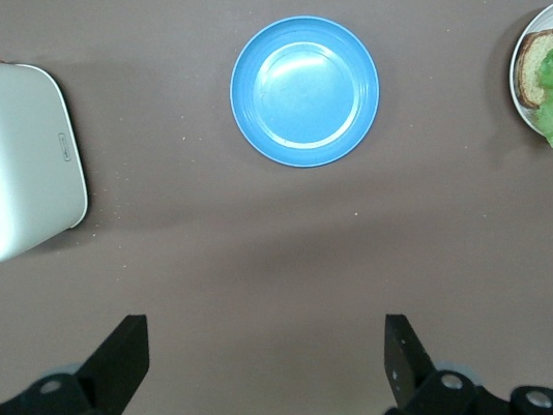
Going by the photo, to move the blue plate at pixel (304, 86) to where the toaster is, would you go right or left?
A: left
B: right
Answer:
A
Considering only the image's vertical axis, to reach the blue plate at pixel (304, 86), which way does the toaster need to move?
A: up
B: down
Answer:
A
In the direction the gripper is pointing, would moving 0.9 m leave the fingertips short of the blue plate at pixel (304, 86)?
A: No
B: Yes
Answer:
A
